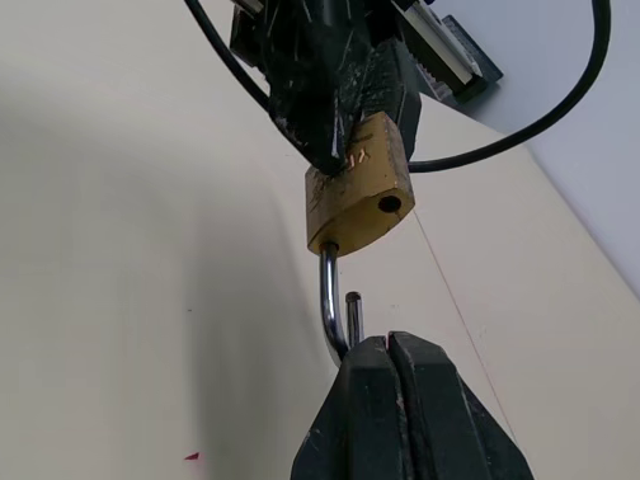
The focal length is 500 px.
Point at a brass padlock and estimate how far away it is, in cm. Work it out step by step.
Position in the image: (360, 189)
Opposite edges: (307, 236), (403, 152)
Size in pixels = sqrt((403 - 307)**2 + (236 - 152)**2) = 128 px
True size ~ 3.1 cm
Depth = focal length * true size / size in pixels = 500 * 3.1 / 128 = 12.1 cm
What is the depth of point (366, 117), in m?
0.121
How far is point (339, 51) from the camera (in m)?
0.112
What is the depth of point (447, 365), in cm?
7.7
